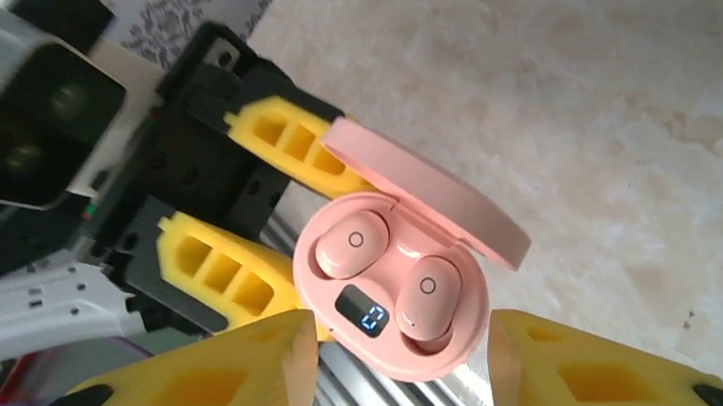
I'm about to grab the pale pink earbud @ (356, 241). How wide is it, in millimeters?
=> 14
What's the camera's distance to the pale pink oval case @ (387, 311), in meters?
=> 0.129
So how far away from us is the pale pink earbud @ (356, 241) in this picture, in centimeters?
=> 13.4
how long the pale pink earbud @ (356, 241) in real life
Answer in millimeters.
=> 21
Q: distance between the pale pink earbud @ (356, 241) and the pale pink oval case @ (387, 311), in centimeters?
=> 2.0
